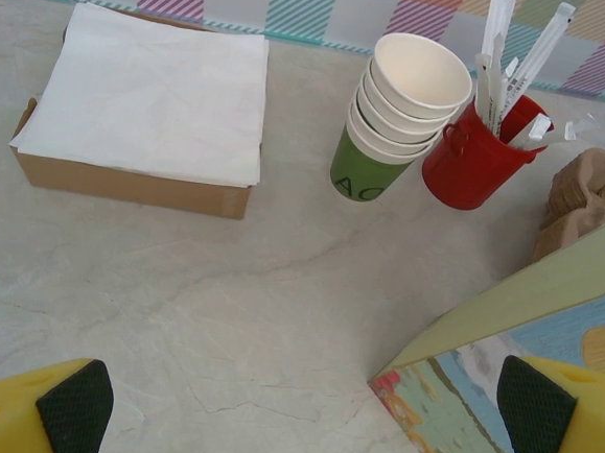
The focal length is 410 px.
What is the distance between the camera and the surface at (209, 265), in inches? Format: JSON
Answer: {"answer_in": 15.5}
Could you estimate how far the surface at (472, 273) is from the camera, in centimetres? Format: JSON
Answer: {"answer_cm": 46.3}
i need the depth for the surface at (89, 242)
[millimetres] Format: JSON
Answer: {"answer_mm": 376}
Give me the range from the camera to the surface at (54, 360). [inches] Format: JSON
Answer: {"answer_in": 12.8}
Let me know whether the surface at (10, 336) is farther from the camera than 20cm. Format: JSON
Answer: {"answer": true}
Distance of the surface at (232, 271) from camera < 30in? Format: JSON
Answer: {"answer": true}
